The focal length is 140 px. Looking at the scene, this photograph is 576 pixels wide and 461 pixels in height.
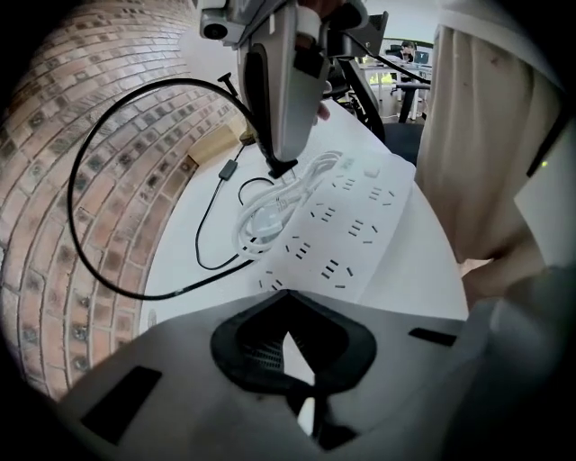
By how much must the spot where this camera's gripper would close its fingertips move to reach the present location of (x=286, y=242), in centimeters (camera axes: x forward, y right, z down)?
(1.9, -1.0, -3.8)

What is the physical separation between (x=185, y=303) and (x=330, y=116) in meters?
0.54

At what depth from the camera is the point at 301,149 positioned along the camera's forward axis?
0.311 feet

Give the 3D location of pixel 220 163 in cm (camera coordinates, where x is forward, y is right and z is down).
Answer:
(40.1, -22.5, -20.8)

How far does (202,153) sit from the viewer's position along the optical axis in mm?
462

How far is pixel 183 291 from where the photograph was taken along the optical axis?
190mm

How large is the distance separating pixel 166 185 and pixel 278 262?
0.51m

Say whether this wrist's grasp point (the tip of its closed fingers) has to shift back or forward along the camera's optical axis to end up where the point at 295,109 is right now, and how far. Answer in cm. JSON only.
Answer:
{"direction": "back", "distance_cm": 4.4}

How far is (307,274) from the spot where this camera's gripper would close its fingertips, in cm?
1.7

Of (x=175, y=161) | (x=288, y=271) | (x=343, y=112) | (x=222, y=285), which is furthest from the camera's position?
(x=175, y=161)

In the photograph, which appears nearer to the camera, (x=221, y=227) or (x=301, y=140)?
(x=301, y=140)

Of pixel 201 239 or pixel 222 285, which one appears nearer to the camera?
pixel 222 285

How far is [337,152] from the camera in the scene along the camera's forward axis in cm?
20.6

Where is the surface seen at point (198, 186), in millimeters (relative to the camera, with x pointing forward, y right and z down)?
(378, -287, -125)

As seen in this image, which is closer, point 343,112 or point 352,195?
point 352,195

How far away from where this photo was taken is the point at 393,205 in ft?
0.35

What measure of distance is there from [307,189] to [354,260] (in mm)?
110

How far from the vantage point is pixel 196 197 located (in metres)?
0.34

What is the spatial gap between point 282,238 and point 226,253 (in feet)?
0.36

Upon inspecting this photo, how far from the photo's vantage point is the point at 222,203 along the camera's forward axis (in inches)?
10.42

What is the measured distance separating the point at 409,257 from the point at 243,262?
0.630 ft

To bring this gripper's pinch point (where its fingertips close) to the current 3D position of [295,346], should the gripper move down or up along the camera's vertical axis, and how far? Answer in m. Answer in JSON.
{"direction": "down", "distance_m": 0.061}

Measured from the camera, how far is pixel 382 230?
100mm

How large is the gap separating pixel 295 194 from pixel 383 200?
0.10m

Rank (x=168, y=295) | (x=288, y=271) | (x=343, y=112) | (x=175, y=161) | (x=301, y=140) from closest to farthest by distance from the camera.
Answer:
1. (x=301, y=140)
2. (x=288, y=271)
3. (x=168, y=295)
4. (x=343, y=112)
5. (x=175, y=161)

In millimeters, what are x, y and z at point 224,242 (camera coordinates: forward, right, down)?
(206, -103, 26)

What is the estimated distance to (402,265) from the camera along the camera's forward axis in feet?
0.35
